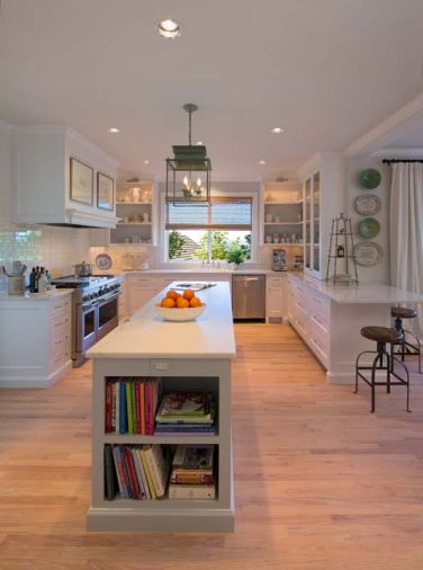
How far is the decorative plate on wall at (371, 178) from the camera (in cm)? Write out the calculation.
Endpoints: (358, 178), (381, 178)
True size ≈ 30.1 cm
Size in pixels = 381 - 358 = 23 px
Focal length ≈ 390 px
Depth = focal length * true size / size in pixels = 390 * 30.1 / 23 = 510.4 cm
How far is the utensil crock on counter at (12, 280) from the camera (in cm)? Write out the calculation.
Endpoints: (14, 261), (14, 295)
True size ≈ 33.7 cm
Size in pixels = 295 - 261 = 34 px
Depth = focal length * true size / size in pixels = 390 * 33.7 / 34 = 386.6 cm
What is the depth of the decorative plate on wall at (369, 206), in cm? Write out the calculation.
Endpoints: (353, 204), (381, 204)
True size ≈ 36.1 cm
Size in pixels = 381 - 353 = 28 px
Depth = focal length * true size / size in pixels = 390 * 36.1 / 28 = 502.8 cm
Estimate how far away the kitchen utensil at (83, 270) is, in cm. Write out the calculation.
Endpoints: (73, 269), (92, 269)
True size ≈ 25.4 cm
Size in pixels = 92 - 73 = 19 px
Depth = focal length * true size / size in pixels = 390 * 25.4 / 19 = 521.4 cm
